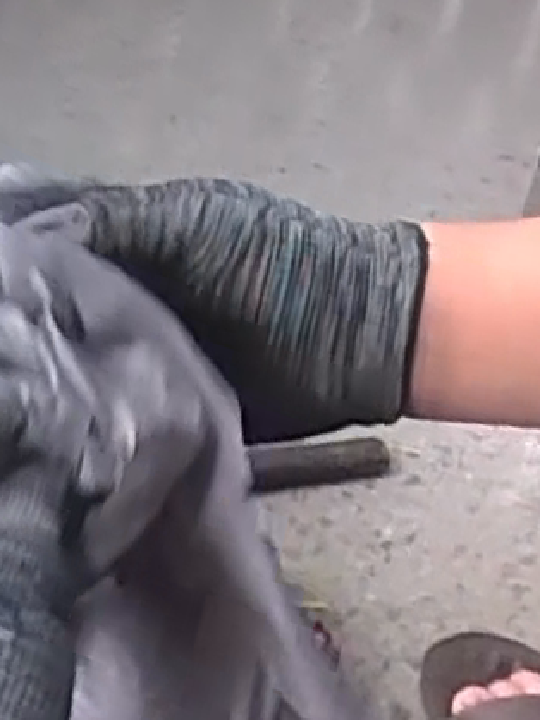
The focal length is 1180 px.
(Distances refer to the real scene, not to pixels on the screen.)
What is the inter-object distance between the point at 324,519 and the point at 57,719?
679mm

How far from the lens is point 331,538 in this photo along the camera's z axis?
3.085ft

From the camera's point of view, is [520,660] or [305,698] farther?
[520,660]

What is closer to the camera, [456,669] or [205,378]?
[205,378]

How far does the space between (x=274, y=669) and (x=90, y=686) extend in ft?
0.29

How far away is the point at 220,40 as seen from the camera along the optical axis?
1.44 meters

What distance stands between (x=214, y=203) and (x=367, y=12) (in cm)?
117.0

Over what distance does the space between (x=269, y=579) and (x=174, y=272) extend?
97 mm

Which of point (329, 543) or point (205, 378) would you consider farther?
point (329, 543)

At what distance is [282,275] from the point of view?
1.233 feet

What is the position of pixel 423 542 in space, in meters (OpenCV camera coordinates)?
(0.119, 0.140, 0.951)

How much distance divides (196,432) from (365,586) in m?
0.60

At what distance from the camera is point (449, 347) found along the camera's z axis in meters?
0.40

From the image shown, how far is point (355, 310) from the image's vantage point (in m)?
0.39

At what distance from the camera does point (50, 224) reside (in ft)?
1.16

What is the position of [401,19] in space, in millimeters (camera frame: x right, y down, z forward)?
(166, -427, 1467)

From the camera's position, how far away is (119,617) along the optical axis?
428mm

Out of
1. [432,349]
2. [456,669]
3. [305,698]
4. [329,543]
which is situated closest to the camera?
[305,698]

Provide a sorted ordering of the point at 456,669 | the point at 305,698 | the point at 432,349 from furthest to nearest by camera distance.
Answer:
the point at 456,669
the point at 432,349
the point at 305,698

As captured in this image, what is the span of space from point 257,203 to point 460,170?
2.908ft

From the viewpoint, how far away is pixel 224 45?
4.708ft

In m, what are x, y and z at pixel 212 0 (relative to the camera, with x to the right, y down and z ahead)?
(-0.074, -0.466, 1.502)

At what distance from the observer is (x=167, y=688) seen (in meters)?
0.40
